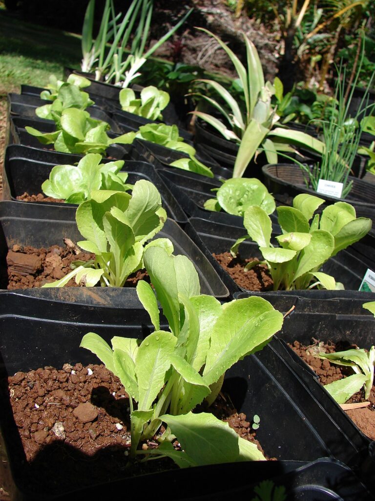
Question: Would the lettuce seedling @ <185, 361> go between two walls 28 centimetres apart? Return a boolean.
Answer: true

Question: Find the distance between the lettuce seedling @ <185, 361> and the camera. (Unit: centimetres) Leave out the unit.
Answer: 46.8

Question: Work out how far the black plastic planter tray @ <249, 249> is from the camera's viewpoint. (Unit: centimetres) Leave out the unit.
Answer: 75.3

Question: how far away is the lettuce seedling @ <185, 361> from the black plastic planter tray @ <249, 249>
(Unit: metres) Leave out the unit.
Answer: 0.303

